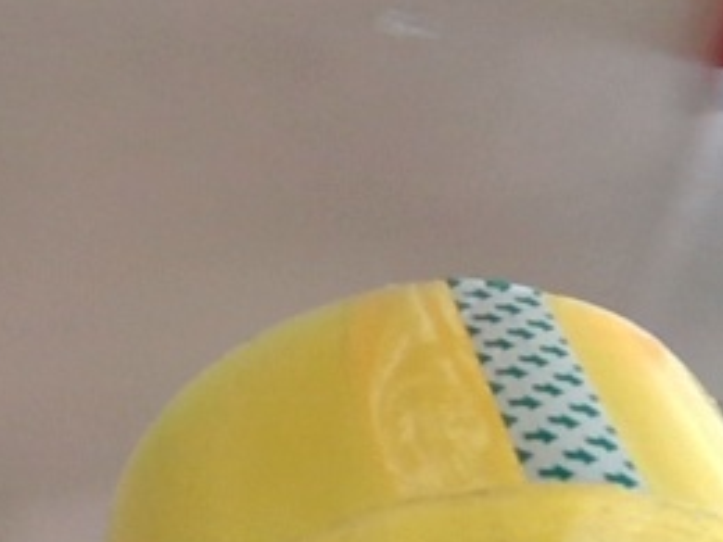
less depth (point (385, 359) vs point (29, 437)) = Point (385, 359)
point (1, 307) depth = 57.2 centimetres
distance from camera to point (193, 348) = 66.6 centimetres
camera range to point (307, 373) = 14.3 centimetres
